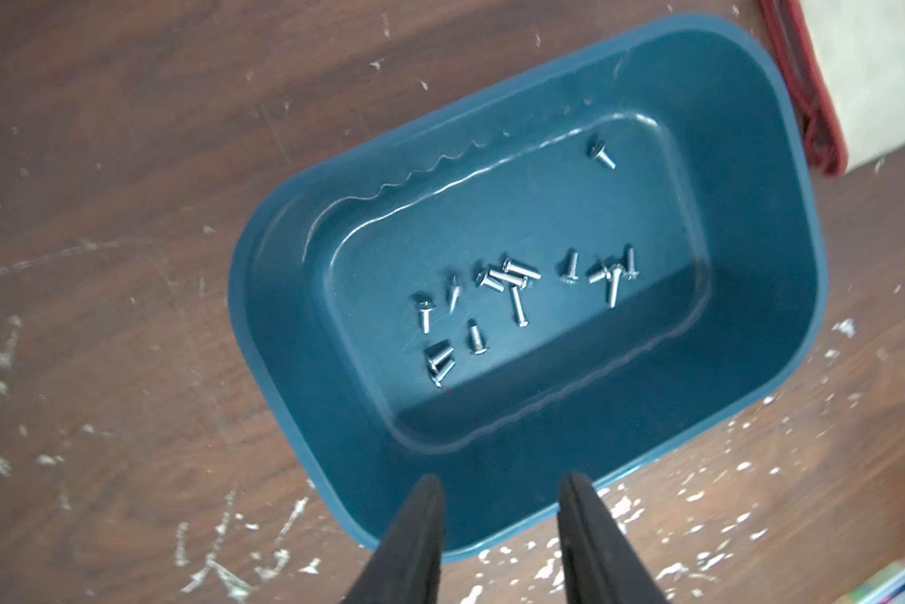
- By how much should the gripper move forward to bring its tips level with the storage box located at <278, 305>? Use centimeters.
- 7.8 cm
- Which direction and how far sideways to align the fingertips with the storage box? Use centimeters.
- 9.7 cm left
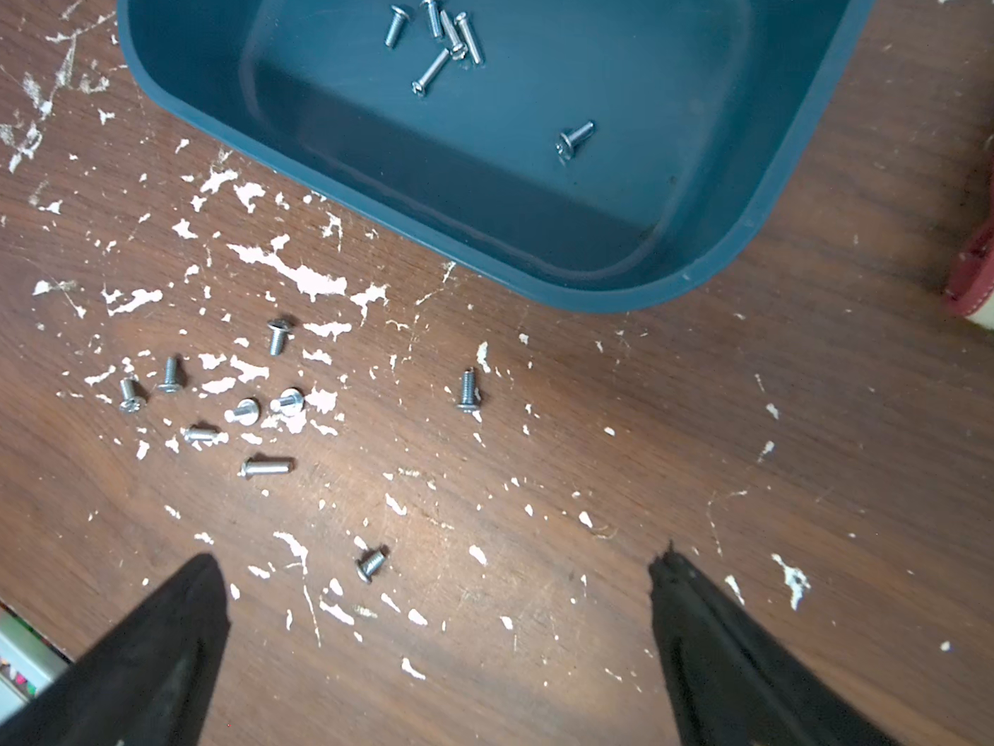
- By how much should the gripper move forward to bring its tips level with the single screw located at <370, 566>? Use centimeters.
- 7.8 cm
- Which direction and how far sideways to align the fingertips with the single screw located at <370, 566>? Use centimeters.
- 2.8 cm left
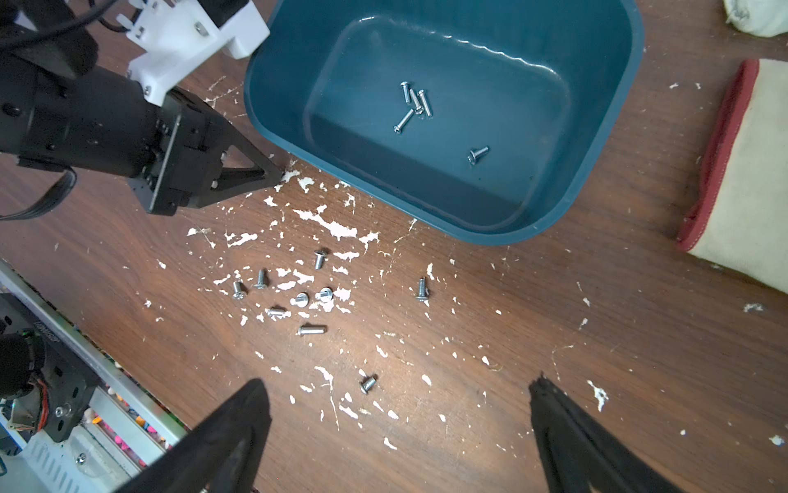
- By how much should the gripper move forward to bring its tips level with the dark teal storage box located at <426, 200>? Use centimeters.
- 15.8 cm
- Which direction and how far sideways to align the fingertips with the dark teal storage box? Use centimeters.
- 2.4 cm right
